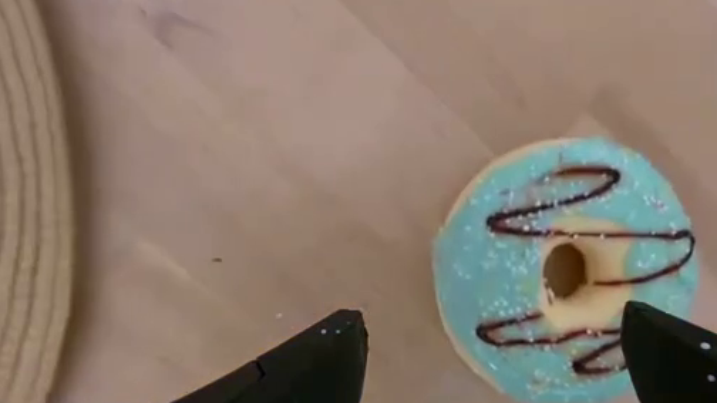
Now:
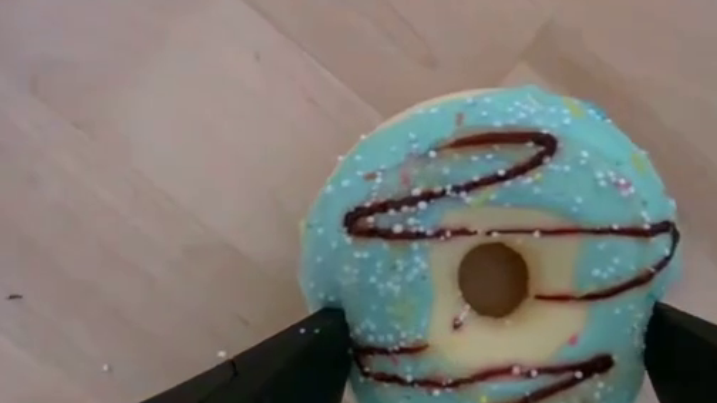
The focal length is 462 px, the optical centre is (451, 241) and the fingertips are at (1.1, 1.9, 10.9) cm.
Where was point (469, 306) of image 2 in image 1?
[550, 288]
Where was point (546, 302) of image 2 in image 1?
[602, 286]
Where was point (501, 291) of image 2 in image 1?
[563, 279]
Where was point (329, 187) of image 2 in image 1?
[474, 199]
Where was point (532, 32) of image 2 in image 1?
[594, 92]
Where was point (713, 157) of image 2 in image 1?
[714, 189]
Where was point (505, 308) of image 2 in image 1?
[567, 291]
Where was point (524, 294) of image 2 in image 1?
[582, 281]
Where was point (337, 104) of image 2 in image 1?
[455, 133]
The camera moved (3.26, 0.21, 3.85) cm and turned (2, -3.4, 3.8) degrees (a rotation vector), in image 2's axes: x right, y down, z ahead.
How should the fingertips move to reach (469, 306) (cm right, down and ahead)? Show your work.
Same point in image 1: (550, 288)
Lens distortion: small
With the camera's turn undone = (550, 288) rotated by (-2, 3.4, -3.8) degrees = (583, 297)
Disparity in x = 583 - 469 = 114 px
Pixels from centre = 583 - 451 = 132 px
Depth = (focal length × move right - pixels from centre × move ahead) / disparity = (462 × 3.26 - 132 × 3.85) / 114 = (1506.12 - 508.2) / 114 = 997.92 / 114 = 8.8 cm
Right of the camera = (x - centre x) × depth / focal length = (469 - 451) × 8.8 / 462 = 0.3 cm
Down from the camera = (y - centre y) × depth / focal length = (306 - 241) × 8.8 / 462 = 1.2 cm
From the fingertips = (right, down, depth) - fingertips = (0.3, 1.2, 8.8) - (1.1, 1.9, 10.9) = (-0.8, -0.7, -2.1) cm
Would the fingertips close on that exact spot? maybe
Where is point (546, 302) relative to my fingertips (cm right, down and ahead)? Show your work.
Same point in image 1: (602, 286)
Lens distortion: small
With the camera's turn undone = (602, 286) rotated by (-2, 3.4, -3.8) degrees = (637, 292)
Disparity in x = 637 - 546 = 91 px
Pixels from centre = 637 - 451 = 186 px
Depth = (focal length × move right - pixels from centre × move ahead) / disparity = (462 × 3.26 - 186 × 3.85) / 91 = (1506.12 - 716.1) / 91 = 790.02 / 91 = 8.7 cm
Right of the camera = (x - centre x) × depth / focal length = (546 - 451) × 8.7 / 462 = 1.8 cm
Down from the camera = (y - centre y) × depth / focal length = (302 - 241) × 8.7 / 462 = 1.1 cm
From the fingertips = (right, down, depth) - fingertips = (1.8, 1.1, 8.7) - (1.1, 1.9, 10.9) = (0.7, -0.8, -2.2) cm
Would the fingertips close on that exact spot? maybe
